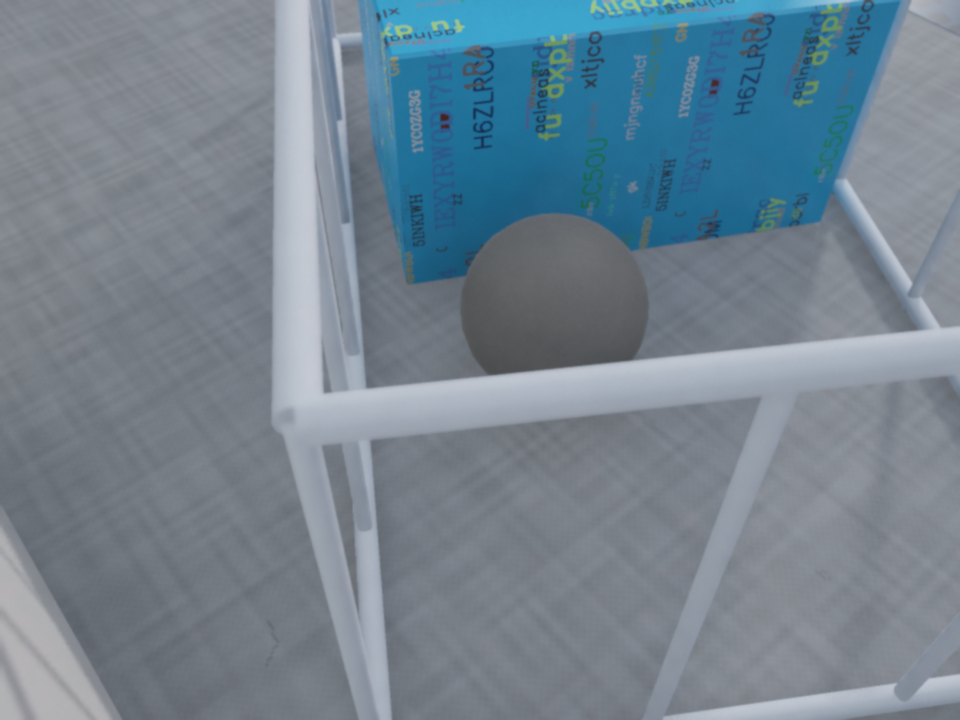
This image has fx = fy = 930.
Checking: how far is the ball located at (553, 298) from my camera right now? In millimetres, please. Its depth is about 191 mm.
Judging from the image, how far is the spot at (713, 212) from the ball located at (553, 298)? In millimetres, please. That's roughly 82 mm.
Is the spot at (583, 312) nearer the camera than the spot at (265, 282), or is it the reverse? The spot at (583, 312).
